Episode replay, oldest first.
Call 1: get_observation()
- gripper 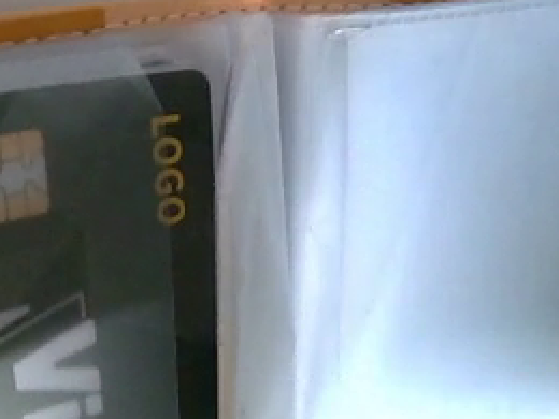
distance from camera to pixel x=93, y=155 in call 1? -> roughly 4 inches
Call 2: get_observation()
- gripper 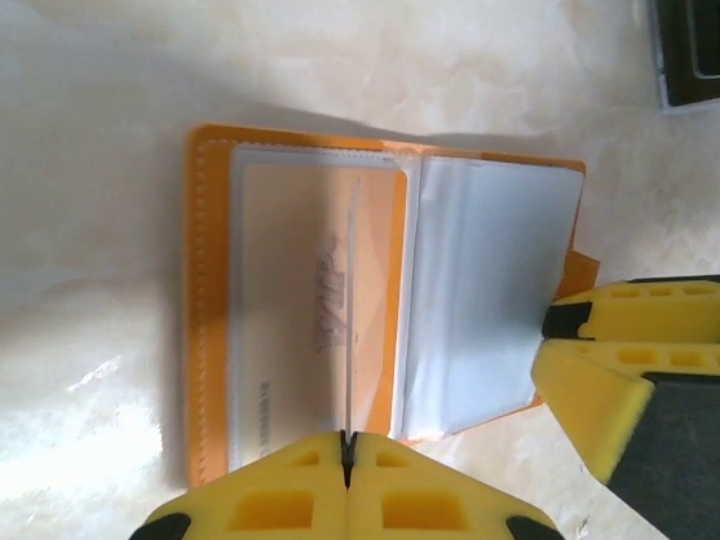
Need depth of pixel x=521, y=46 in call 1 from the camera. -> roughly 5 inches
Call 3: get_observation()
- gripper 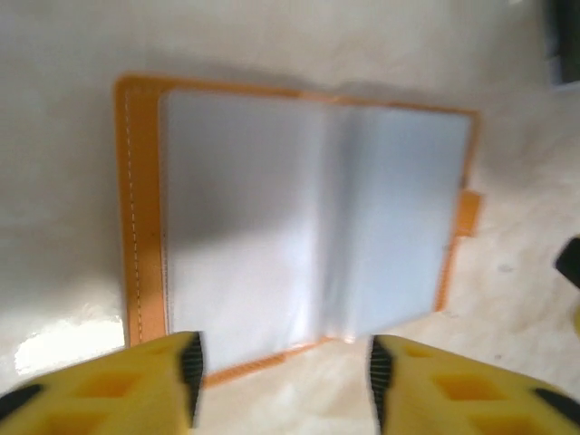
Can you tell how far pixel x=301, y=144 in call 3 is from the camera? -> roughly 5 inches
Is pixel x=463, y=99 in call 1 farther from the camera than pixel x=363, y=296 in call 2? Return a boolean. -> false
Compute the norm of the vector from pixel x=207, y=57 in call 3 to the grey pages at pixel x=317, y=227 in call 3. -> roughly 3 inches
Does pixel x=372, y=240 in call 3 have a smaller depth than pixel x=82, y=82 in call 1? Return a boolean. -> false
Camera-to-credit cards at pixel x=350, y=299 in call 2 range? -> roughly 6 inches
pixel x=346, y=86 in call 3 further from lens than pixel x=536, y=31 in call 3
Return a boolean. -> false
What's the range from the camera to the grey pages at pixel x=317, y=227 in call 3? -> roughly 5 inches
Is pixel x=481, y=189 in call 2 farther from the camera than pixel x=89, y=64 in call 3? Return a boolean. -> true
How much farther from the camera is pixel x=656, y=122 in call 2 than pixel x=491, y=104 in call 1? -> 4 inches
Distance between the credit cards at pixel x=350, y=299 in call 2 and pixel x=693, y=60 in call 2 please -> roughly 7 inches
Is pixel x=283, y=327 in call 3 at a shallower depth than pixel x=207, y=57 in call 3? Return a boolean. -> false
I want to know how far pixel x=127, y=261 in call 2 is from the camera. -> roughly 5 inches
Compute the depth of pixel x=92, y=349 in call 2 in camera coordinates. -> roughly 5 inches
